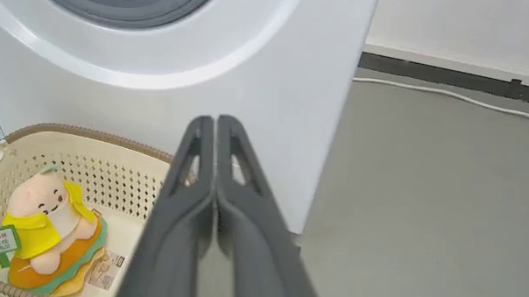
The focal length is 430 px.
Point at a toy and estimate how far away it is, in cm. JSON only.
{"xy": [60, 229], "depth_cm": 54.2}
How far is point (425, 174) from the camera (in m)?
0.790
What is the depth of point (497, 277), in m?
0.633
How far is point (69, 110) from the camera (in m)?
0.643
